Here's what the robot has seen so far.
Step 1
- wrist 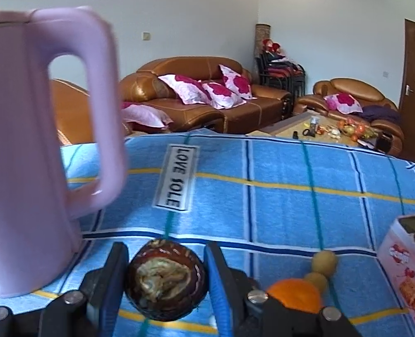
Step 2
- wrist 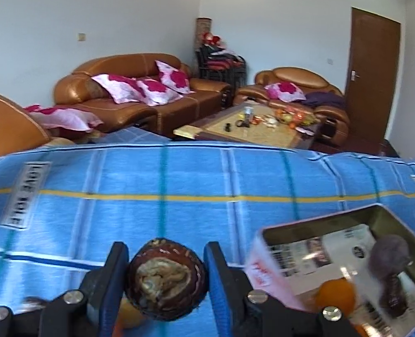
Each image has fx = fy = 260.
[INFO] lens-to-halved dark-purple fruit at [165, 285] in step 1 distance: 0.09 meters
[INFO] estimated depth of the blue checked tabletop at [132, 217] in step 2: 0.24 meters
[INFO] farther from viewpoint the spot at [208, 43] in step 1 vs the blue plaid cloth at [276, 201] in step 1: the spot at [208, 43] in step 1
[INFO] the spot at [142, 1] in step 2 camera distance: 2.68 meters
